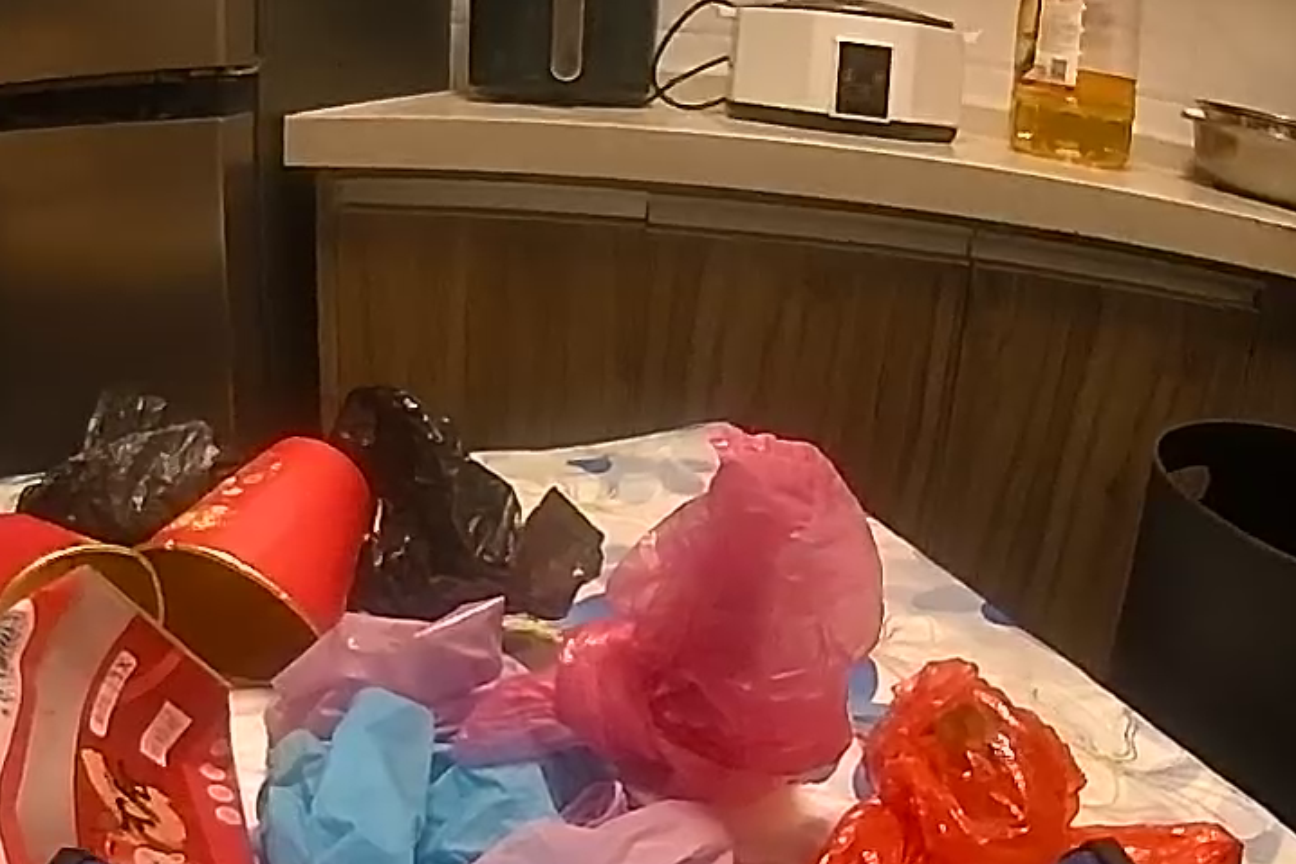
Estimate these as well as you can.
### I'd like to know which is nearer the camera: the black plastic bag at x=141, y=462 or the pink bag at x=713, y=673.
pink bag

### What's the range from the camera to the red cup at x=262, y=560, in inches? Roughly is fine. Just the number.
15

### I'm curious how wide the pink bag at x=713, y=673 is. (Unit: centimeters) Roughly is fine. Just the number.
7

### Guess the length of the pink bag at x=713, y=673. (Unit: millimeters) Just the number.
100

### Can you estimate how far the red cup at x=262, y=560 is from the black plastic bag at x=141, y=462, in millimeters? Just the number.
101

